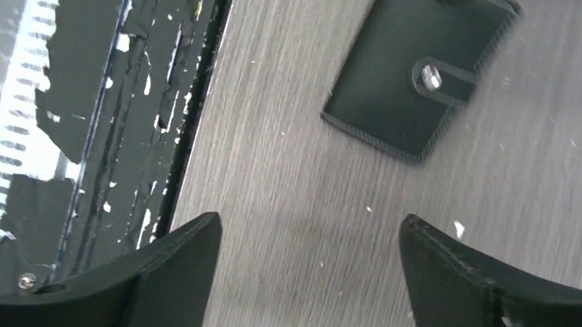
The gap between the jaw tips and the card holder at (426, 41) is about 0.127 meters.
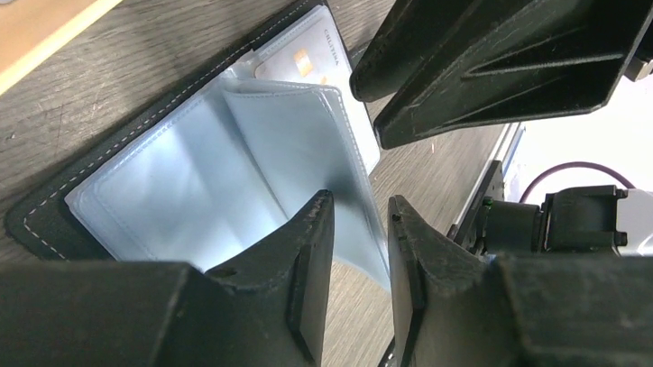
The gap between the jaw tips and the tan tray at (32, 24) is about 0.106 meters.
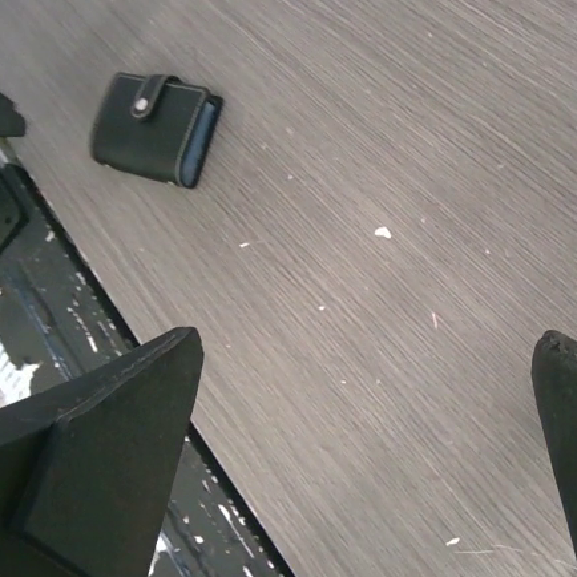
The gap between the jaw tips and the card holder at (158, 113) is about 0.348 meters.
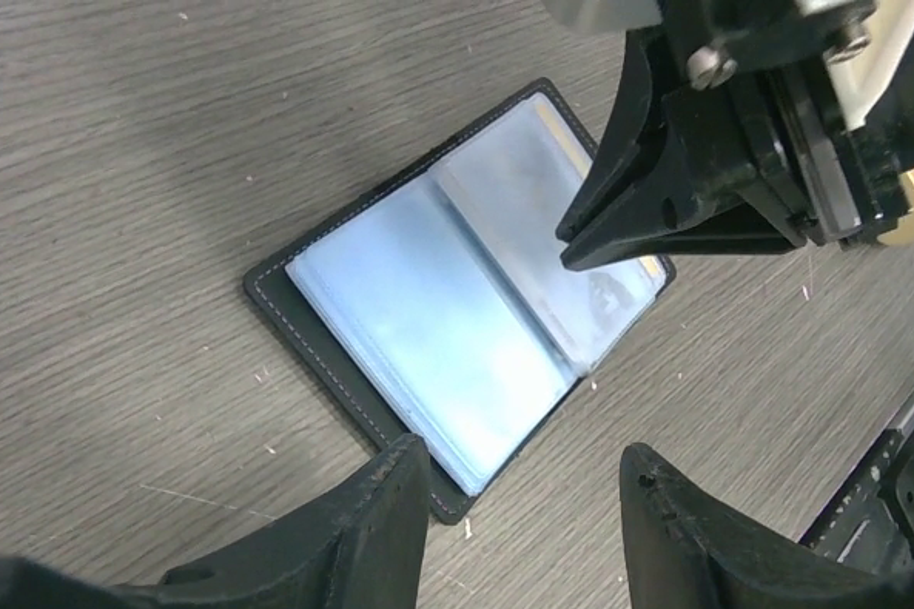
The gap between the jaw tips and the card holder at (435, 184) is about 0.124 meters.
